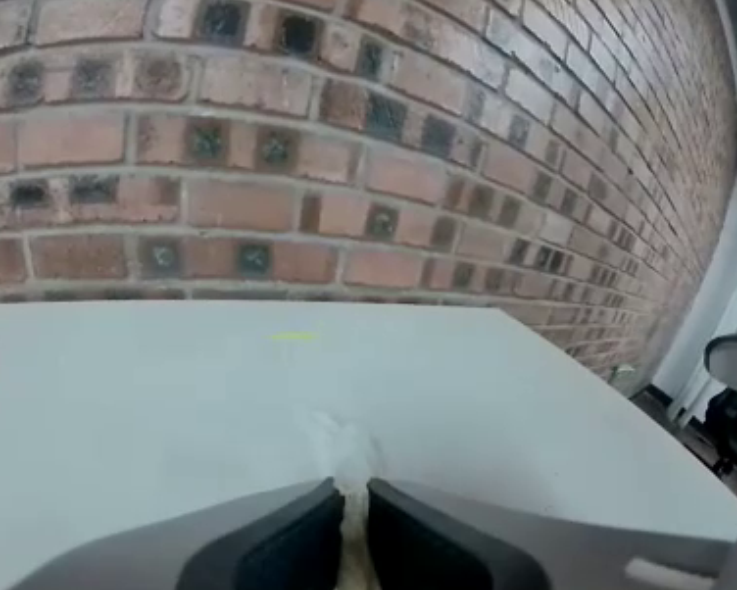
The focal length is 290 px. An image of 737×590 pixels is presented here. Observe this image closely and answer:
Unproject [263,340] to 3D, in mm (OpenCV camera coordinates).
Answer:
(-97, 41, 260)

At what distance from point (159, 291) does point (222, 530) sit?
30.8cm

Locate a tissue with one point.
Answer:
(355, 459)

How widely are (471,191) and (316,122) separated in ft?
0.769

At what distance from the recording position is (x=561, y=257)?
57.4 centimetres

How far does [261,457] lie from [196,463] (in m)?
0.037

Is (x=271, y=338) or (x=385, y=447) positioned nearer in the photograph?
(x=385, y=447)

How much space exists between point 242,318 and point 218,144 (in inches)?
6.95

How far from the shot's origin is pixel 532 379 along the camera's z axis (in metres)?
0.309

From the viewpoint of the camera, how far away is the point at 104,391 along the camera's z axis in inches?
5.96

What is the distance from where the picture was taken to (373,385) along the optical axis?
237 millimetres

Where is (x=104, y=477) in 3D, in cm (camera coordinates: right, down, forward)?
(-13.8, 9.2, 10.2)

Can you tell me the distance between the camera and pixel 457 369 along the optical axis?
29.2 centimetres

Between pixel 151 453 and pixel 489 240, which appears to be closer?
pixel 151 453

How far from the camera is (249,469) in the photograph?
5.45 inches

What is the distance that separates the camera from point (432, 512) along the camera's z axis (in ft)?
0.231

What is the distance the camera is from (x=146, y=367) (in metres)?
0.185
